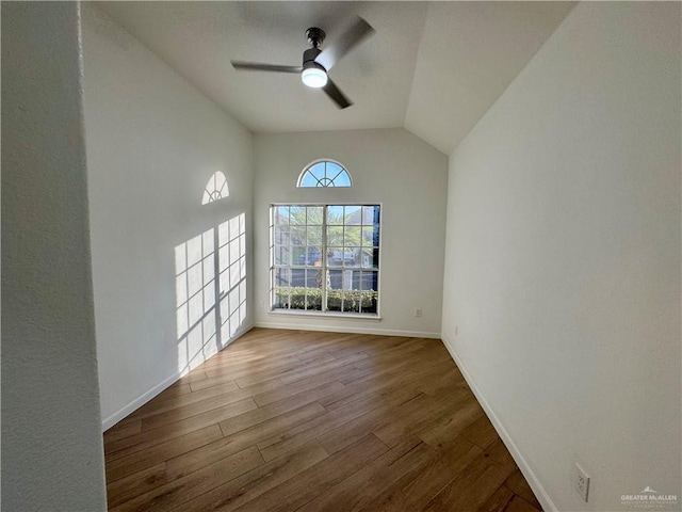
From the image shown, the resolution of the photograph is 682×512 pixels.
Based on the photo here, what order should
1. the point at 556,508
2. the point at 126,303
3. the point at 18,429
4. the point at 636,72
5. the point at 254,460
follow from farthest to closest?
1. the point at 126,303
2. the point at 254,460
3. the point at 556,508
4. the point at 636,72
5. the point at 18,429

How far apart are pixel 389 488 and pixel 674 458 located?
3.86 feet

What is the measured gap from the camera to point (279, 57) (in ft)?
6.92

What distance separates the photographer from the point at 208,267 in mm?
2850

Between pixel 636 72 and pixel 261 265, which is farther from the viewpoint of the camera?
pixel 261 265

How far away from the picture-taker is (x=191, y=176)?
256 cm

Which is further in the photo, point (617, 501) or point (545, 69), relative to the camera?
point (545, 69)

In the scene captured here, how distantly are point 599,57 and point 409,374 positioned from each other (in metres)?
2.55

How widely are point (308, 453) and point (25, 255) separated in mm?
1766

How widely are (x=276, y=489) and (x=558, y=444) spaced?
1.44m

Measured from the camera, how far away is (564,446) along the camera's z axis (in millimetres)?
1220

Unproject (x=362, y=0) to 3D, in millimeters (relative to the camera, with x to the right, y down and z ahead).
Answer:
(131, -1528, 1569)

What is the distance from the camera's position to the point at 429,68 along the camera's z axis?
207 cm

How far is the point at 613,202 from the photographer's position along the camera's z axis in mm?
1000

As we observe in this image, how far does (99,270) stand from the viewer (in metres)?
1.74

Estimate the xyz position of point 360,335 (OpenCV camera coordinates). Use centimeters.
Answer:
(28, 112, 370)

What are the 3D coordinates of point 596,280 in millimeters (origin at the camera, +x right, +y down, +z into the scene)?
(1043, 98, 1071)

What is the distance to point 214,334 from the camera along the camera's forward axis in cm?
302

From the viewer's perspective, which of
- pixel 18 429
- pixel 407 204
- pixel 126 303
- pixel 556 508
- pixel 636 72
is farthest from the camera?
pixel 407 204

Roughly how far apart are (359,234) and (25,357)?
347 cm

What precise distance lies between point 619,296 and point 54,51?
169 centimetres

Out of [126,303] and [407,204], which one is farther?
[407,204]

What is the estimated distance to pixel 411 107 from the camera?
284cm
